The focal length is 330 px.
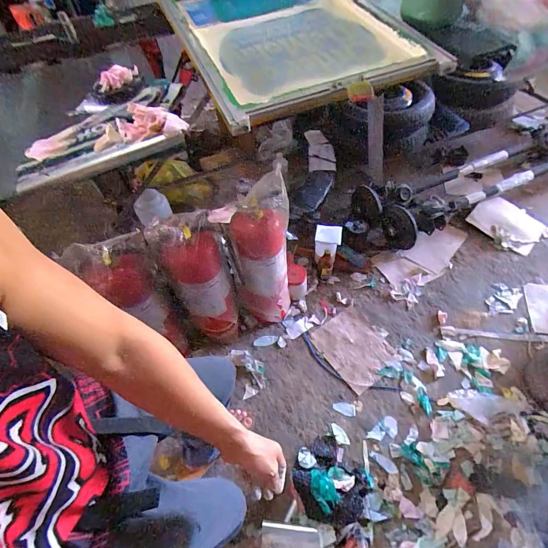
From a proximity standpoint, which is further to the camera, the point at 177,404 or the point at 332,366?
the point at 332,366

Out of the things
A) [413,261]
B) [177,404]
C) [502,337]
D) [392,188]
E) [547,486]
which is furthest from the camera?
[392,188]

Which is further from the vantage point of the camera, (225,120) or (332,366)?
(332,366)

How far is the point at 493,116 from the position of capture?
1.98m

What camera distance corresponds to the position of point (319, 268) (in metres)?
1.46

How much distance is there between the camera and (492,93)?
1862mm

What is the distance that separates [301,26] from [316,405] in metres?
1.23

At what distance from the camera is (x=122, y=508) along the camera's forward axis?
0.49 meters

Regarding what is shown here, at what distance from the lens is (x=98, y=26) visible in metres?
1.07

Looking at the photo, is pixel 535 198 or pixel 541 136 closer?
pixel 535 198

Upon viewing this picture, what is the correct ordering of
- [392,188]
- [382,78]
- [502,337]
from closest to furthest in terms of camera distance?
[382,78], [502,337], [392,188]

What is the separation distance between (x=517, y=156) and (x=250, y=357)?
194.0 centimetres

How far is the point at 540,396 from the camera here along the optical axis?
1.14m

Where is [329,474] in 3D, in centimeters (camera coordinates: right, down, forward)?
(17.0, 61.2, 99.8)

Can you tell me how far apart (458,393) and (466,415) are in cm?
7.7

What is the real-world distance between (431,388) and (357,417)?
0.29 m

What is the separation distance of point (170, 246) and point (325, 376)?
2.440 feet

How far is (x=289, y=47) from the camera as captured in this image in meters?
0.84

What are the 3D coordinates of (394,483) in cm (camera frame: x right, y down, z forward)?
(37.2, 64.9, 101.4)

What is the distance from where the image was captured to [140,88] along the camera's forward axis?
0.69m

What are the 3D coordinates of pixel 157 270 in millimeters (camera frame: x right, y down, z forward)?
(-353, -11, 989)

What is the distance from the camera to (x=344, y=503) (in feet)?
3.05

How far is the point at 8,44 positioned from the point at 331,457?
5.414ft
